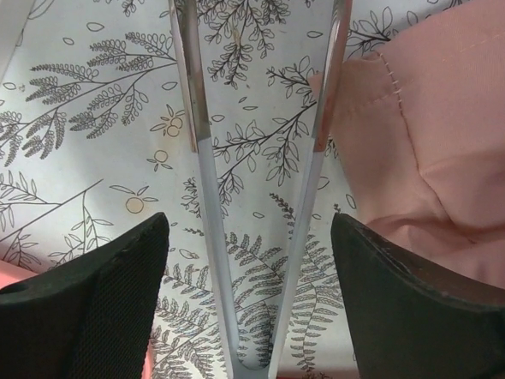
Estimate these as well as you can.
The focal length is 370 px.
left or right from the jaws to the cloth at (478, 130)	right
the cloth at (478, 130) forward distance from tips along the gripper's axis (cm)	2
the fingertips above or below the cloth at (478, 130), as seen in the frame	below
